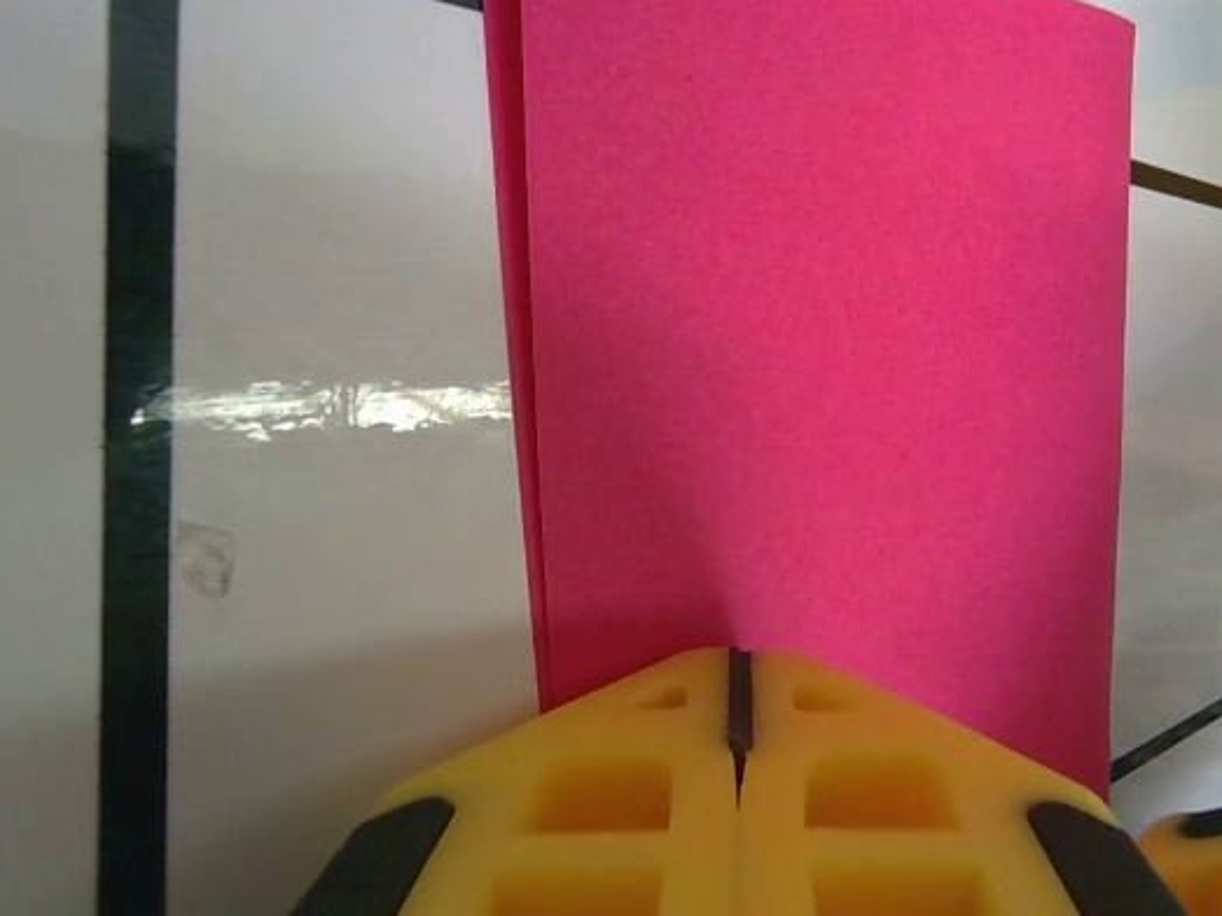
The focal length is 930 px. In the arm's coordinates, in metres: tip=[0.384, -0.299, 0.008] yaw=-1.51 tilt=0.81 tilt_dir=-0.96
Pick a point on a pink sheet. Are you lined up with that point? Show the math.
Pink sheet: pixel (825, 213)
Spot straight below the gripper: (719, 688)
Error right in the picture: about 0.014 m
Error up in the picture: about 0.049 m
Picture right, in the arm's axes = (cos(yaw), sin(yaw)) = (cos(-1.51), sin(-1.51)) = (0.061, -0.998)
Picture up, in the arm's axes = (-sin(yaw), cos(yaw)) = (0.998, 0.061)
Move = error right * picture right + error up * picture up = 0.014 * (0.061, -0.998) + 0.049 * (0.998, 0.061) = (0.050, -0.011) m
Target = tip + move = (0.384, -0.299) + (0.050, -0.011) = (0.434, -0.310) m
Distance to move = sqrt(0.050^2 + (-0.011)^2) = 0.051 m
Lined up (within 0.02 m)? 0.051 >= 0.02, so no
